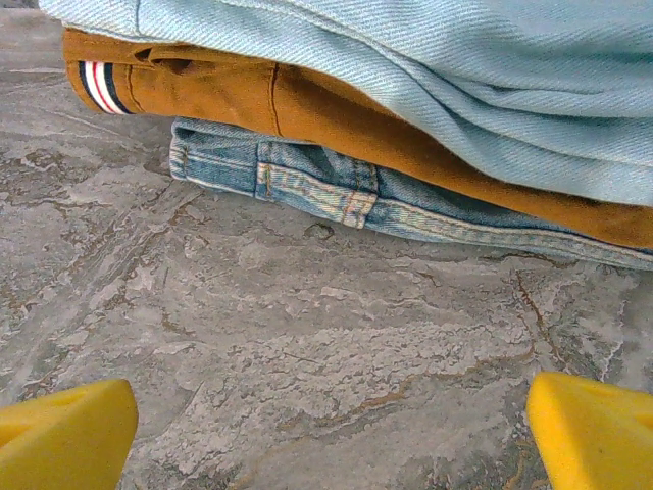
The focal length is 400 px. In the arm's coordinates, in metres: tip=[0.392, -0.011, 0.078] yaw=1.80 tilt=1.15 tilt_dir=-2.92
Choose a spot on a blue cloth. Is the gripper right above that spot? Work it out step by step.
Blue cloth: at (534, 89)
Going straight down, the gripper lands at: (332, 456)
Offset right in the image ≈ 0.066 m
Offset up in the image ≈ 0.083 m
Image right, in the arm's axes = (cos(yaw), sin(yaw)) = (cos(1.80), sin(1.80)) = (-0.227, 0.974)
Image up, in the arm's axes = (-sin(yaw), cos(yaw)) = (-0.974, -0.227)
Move = offset right × image right + offset up × image up = 0.066 × (-0.227, 0.974) + 0.083 × (-0.974, -0.227) = (-0.096, 0.045) m
Target = tip + move = (0.392, -0.011) + (-0.096, 0.045) = (0.296, 0.034) m
Distance to move = √((-0.096)² + 0.045²) = 0.106 m
Lined up (within 0.02 m)? 0.106 ≥ 0.02, so no
